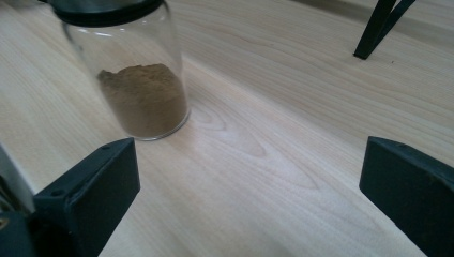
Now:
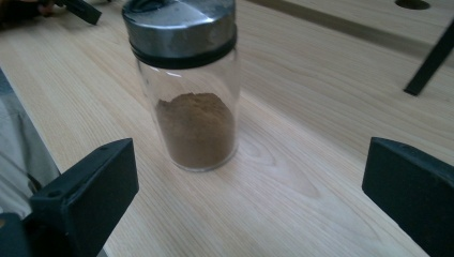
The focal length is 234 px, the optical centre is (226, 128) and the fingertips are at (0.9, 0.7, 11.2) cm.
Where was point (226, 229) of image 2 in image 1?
[174, 191]
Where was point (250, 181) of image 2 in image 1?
[199, 146]
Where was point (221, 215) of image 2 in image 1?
[169, 179]
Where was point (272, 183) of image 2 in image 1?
[221, 146]
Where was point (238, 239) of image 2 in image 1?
[185, 199]
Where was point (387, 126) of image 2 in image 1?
[335, 89]
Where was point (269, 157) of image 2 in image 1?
[220, 123]
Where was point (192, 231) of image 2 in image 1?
[142, 196]
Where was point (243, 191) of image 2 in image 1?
[193, 155]
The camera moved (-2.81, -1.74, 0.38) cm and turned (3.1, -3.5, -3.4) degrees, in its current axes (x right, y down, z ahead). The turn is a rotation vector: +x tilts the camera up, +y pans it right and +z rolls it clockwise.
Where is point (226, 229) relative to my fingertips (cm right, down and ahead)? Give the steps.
In image 1: (174, 191)
Lens distortion: small
Corrected for the turn = (174, 191) rotated by (-3.1, 3.5, 3.4) degrees = (184, 201)
Disparity in x = 184 − 226 = -42 px
Pixels from centre = 184 − 226 = -42 px
Depth = (focal length × move right − pixels from centre × move ahead) ÷ disparity = (234 × (-2.81) − (-42) × 0.38) ÷ (-42) = (-657.54 − (-15.96)) ÷ (-42) = -641.58 ÷ (-42) = 15.3 cm
Right of the camera = (x − centre x) × depth ÷ focal length = (226 − 226) × 15.3 ÷ 234 = 0.0 cm
Down from the camera = (y − centre y) × depth ÷ focal length = (229 − 128) × 15.3 ÷ 234 = 6.6 cm
Offset = (right, down, depth) − fingertips = (0.0, 6.6, 15.3) − (0.9, 0.7, 11.2) = (-0.9, 5.9, 4.1) cm
Between the fingers? no
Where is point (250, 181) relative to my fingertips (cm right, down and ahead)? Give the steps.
In image 1: (199, 146)
Lens distortion: small
Corrected for the turn = (199, 146) rotated by (-3.1, 3.5, 3.4) degrees = (212, 157)
Disparity in x = 212 − 250 = -38 px
Pixels from centre = 212 − 226 = -14 px
Depth = (focal length × move right − pixels from centre × move ahead) ÷ disparity = (234 × (-2.81) − (-14) × 0.38) ÷ (-38) = (-657.54 − (-5.32)) ÷ (-38) = -652.22 ÷ (-38) = 17.2 cm
Right of the camera = (x − centre x) × depth ÷ focal length = (250 − 226) × 17.2 ÷ 234 = 1.8 cm
Down from the camera = (y − centre y) × depth ÷ focal length = (181 − 128) × 17.2 ÷ 234 = 3.9 cm
Offset = (right, down, depth) − fingertips = (1.8, 3.9, 17.2) − (0.9, 0.7, 11.2) = (0.9, 3.2, 6.0) cm
Between the fingers? no
